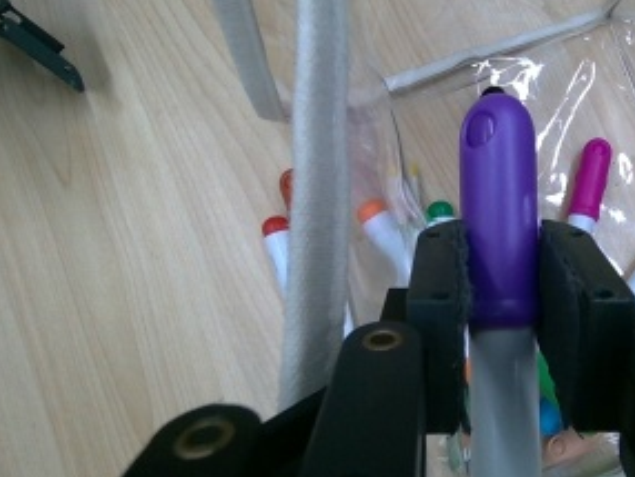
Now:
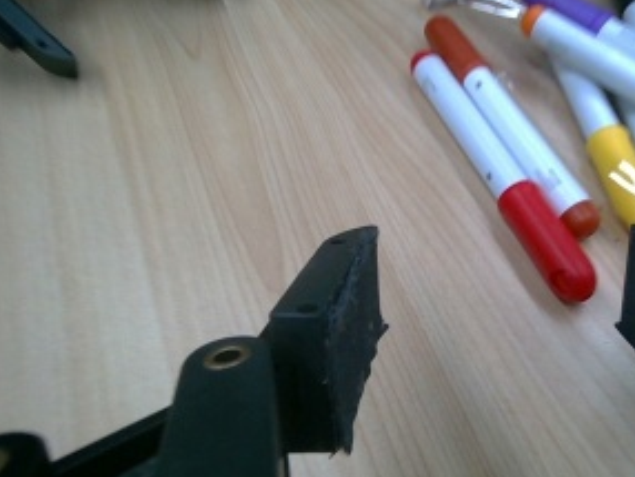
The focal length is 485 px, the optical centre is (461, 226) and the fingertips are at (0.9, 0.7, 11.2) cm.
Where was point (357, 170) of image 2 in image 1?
[213, 335]
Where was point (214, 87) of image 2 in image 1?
[88, 228]
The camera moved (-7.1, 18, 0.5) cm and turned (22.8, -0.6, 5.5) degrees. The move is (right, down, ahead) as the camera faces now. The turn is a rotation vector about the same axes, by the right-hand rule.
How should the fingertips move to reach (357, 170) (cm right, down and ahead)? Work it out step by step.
Same point in image 1: (213, 335)
Lens distortion: small
With the camera's turn undone = (213, 335) rotated by (-22.8, 0.6, -5.5) degrees = (193, 601)
Parallax in y = 601 − 170 = 431 px
Pixels from centre = 601 − 226 = 375 px
Depth = (focal length × move down − pixels from centre × move ahead) ÷ parallax = (485 × 18 − 375 × 0.5) ÷ 431 = (8730 − 187.5) ÷ 431 = 8542.5 ÷ 431 = 19.8 cm
Right of the camera = (x − centre x) × depth ÷ focal length = (357 − 461) × 19.8 ÷ 485 = -4.2 cm
Down from the camera = (y − centre y) × depth ÷ focal length = (170 − 226) × 19.8 ÷ 485 = -2.3 cm
Offset = (right, down, depth) − fingertips = (-4.2, -2.3, 19.8) − (0.9, 0.7, 11.2) = (-5.1, -3.0, 8.6) cm
Would the fingertips close on that exact spot? no
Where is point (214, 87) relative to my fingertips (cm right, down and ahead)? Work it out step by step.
Same point in image 1: (88, 228)
Lens distortion: small
With the camera's turn undone = (88, 228) rotated by (-22.8, 0.6, -5.5) degrees = (70, 472)
Parallax in y = 472 − 87 = 385 px
Pixels from centre = 472 − 226 = 246 px
Depth = (focal length × move down − pixels from centre × move ahead) ÷ parallax = (485 × 18 − 246 × 0.5) ÷ 385 = (8730 − 123) ÷ 385 = 8607 ÷ 385 = 22.4 cm
Right of the camera = (x − centre x) × depth ÷ focal length = (214 − 461) × 22.4 ÷ 485 = -11.4 cm
Down from the camera = (y − centre y) × depth ÷ focal length = (87 − 226) × 22.4 ÷ 485 = -6.4 cm
Offset = (right, down, depth) − fingertips = (-11.4, -6.4, 22.4) − (0.9, 0.7, 11.2) = (-12.3, -7.1, 11.2) cm
Would the fingertips close on that exact spot? no
